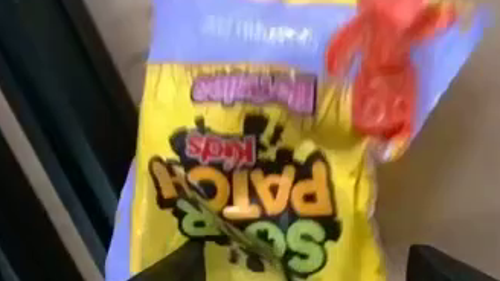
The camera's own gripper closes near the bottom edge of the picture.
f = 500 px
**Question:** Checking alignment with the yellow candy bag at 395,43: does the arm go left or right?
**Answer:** Right.

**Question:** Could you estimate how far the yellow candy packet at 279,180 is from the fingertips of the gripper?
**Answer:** Approximately 3.0 cm.

